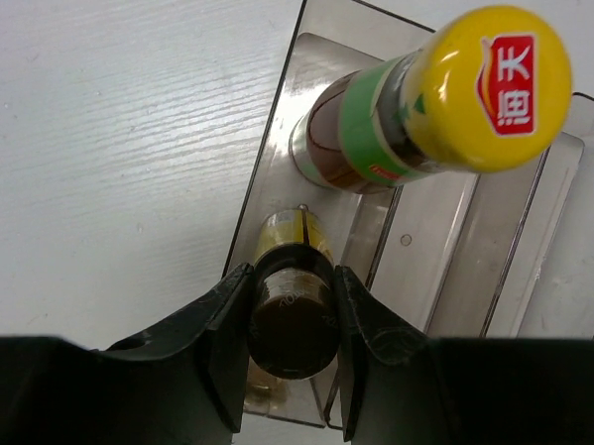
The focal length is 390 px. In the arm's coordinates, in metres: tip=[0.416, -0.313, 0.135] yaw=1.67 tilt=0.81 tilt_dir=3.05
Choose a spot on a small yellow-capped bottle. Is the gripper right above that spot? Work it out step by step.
Small yellow-capped bottle: at (477, 101)
Spot straight below the gripper: (295, 273)
Offset right in the picture ≈ 0.025 m
Offset up in the picture ≈ 0.049 m
Picture right, in the arm's axes = (cos(yaw), sin(yaw)) = (cos(1.67), sin(1.67)) = (-0.099, 0.995)
Picture up, in the arm's axes = (-sin(yaw), cos(yaw)) = (-0.995, -0.099)
Move = offset right × picture right + offset up × picture up = 0.025 × (-0.099, 0.995) + 0.049 × (-0.995, -0.099) = (-0.051, 0.020) m
New position = tip + move = (0.416, -0.313) + (-0.051, 0.020) = (0.365, -0.293) m
Distance to move = √((-0.051)² + 0.020²) = 0.055 m
Lined up (within 0.02 m)? 0.055 ≥ 0.02, so no
